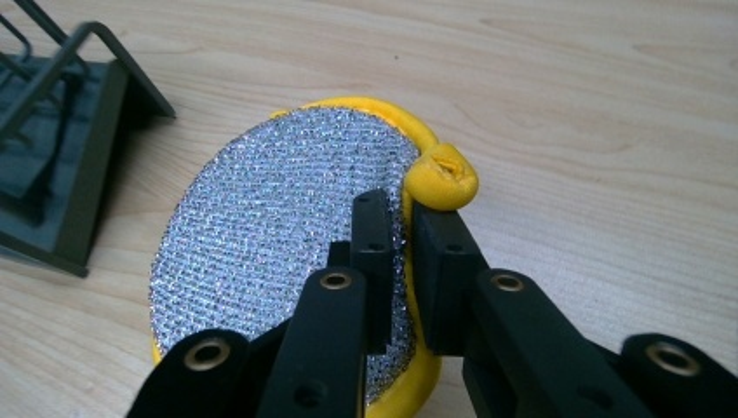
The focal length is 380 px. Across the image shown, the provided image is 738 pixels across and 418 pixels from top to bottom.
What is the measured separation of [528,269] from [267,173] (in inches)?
3.96

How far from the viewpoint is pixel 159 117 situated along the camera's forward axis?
8.15 inches

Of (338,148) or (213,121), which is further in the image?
(213,121)

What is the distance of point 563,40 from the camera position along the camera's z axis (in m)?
0.19

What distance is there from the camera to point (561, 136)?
16.6 cm

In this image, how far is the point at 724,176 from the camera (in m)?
0.15

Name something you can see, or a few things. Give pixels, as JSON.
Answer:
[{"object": "dark wire basket", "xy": [61, 157]}]

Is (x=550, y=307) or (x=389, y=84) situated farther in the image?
(x=389, y=84)

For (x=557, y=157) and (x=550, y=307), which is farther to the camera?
(x=557, y=157)

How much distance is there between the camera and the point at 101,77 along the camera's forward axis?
16.3cm

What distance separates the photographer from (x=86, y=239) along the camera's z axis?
166mm

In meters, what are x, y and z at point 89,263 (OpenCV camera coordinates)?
(-0.126, 0.025, 0.170)

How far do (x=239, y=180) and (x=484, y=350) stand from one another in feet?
0.27

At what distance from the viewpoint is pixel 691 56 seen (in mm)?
176

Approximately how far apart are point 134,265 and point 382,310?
0.14 metres

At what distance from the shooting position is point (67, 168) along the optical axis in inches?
6.28

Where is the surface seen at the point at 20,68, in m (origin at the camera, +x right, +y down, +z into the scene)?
(-0.155, -0.062, 0.168)

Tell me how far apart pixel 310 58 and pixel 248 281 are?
15.3 centimetres
